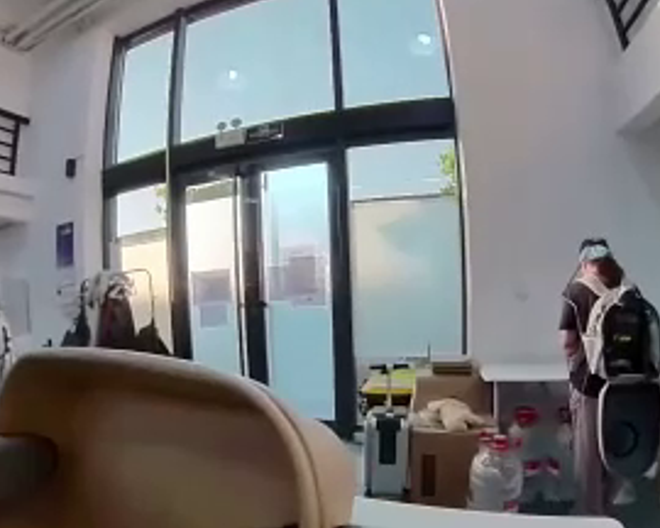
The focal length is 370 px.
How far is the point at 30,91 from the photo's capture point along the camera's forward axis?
3688 millimetres

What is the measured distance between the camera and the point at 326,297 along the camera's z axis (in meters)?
2.909

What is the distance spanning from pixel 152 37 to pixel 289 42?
1647 mm

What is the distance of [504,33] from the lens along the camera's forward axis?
2.459 meters

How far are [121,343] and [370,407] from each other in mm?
2138

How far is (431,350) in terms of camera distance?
262.5 centimetres

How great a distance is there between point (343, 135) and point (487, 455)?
2.472 meters

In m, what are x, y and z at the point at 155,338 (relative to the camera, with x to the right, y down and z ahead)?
(-1.434, 0.568, 2.809)

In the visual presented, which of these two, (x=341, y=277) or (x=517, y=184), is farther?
(x=341, y=277)

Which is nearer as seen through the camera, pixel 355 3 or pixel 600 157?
pixel 600 157

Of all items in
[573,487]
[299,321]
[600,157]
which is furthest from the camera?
[299,321]

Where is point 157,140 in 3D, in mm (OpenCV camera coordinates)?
(-1645, -1241, 3438)

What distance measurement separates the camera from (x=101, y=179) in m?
3.509

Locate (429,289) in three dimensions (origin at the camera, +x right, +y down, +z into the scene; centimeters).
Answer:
(73.2, 17.6, 269.0)

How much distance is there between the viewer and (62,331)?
126.52 inches

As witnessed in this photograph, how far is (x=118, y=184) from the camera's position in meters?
3.473

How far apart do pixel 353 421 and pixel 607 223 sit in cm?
233.8

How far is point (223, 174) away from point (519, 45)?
2530mm

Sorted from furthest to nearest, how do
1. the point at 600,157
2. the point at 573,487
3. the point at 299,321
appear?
the point at 299,321, the point at 600,157, the point at 573,487

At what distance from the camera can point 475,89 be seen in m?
2.488

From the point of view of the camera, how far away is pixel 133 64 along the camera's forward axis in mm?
3662

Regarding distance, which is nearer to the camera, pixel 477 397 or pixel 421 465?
pixel 421 465

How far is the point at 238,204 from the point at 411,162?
145.2cm
